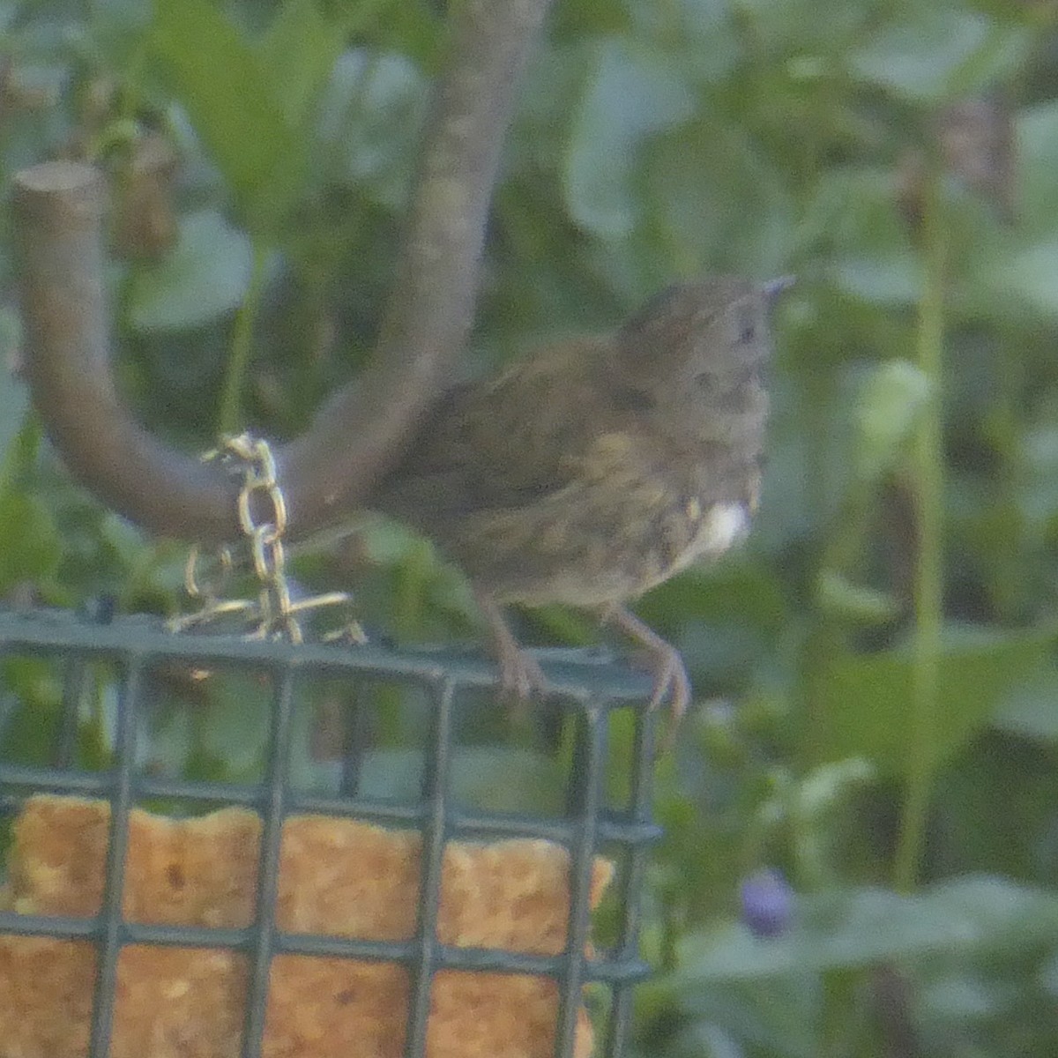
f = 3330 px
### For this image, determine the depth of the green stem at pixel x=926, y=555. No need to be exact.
Roughly 66 centimetres from the viewpoint.

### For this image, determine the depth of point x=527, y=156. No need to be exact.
Roughly 75 centimetres from the viewpoint.

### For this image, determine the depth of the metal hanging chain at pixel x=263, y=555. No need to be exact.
Roughly 51 centimetres from the viewpoint.

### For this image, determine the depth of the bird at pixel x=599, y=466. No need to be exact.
Roughly 61 centimetres from the viewpoint.

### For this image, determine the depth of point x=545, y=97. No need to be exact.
Roughly 73 centimetres from the viewpoint.

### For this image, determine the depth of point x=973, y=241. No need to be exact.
Roughly 69 centimetres from the viewpoint.

